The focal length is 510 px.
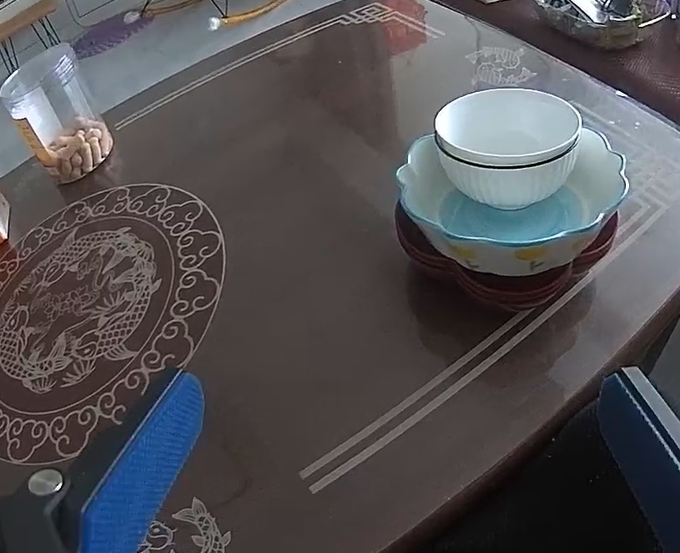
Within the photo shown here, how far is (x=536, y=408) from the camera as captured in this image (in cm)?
34.2

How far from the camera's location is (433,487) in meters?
0.324

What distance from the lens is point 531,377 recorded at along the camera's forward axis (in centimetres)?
35.6

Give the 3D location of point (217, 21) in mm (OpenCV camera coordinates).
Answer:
(-481, -934, 1714)

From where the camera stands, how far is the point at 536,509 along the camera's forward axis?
0.295 m

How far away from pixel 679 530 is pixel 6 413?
530mm

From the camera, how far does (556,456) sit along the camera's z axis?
0.316m

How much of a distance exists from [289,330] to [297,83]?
38.0cm

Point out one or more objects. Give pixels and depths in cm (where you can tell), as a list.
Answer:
- brown table (307, 173): 53.8 cm
- dark red plate (499, 286): 34.6 cm
- white bowl (507, 146)
- blue scalloped bowl (511, 216): 37.4 cm

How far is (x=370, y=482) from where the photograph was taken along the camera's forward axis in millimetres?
335

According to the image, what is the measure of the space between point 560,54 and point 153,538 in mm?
859

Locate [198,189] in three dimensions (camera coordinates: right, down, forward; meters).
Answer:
(-0.159, -0.094, 0.554)

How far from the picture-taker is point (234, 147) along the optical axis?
59.0 cm

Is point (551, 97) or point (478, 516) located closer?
point (478, 516)

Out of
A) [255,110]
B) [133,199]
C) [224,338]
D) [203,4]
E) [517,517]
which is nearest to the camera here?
[517,517]

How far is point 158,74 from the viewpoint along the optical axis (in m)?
1.753

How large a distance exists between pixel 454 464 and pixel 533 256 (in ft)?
0.495

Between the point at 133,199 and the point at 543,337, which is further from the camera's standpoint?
the point at 133,199
